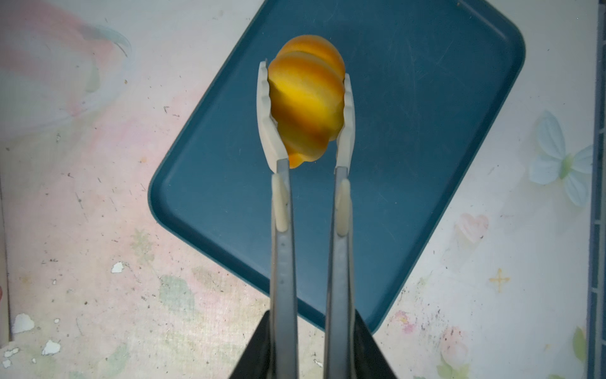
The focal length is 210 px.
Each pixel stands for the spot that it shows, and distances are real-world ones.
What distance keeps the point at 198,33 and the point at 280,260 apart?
0.856 ft

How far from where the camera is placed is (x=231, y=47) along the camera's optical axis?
230mm

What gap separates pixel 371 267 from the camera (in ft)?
0.767

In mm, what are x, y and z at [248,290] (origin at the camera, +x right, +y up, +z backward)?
(-64, -92, -227)

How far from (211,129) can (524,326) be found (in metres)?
0.416

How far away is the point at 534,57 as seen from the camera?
0.848 ft

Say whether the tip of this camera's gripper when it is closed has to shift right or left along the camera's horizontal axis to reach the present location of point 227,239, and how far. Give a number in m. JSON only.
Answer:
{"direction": "left", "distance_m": 0.084}

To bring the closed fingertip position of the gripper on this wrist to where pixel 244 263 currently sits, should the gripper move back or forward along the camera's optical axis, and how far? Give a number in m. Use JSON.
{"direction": "forward", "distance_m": 0.129}

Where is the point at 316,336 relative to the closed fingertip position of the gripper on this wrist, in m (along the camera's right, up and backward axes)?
(0.009, -0.089, -0.138)

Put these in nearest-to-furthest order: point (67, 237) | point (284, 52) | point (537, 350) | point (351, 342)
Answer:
1. point (351, 342)
2. point (284, 52)
3. point (67, 237)
4. point (537, 350)

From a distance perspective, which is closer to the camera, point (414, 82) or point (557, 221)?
point (414, 82)

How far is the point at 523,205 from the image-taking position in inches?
10.04

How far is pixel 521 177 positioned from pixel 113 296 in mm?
470

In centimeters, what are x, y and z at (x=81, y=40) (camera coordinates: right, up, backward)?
(-23.1, 15.1, -21.8)

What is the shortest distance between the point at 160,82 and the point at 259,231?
0.179m

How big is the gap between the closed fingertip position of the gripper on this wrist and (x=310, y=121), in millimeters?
101

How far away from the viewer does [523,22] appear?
258mm

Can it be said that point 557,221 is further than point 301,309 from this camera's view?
Yes

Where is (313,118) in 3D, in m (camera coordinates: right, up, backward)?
(0.003, 0.045, -0.129)

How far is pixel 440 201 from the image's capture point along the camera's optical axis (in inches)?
9.41

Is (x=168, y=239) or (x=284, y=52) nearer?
(x=284, y=52)

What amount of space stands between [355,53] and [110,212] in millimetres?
301

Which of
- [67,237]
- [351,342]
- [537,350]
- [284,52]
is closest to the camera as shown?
[351,342]

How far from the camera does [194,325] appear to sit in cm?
22.2

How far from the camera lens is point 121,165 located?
219 millimetres

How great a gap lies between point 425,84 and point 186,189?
0.280m

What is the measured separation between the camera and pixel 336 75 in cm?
13.3
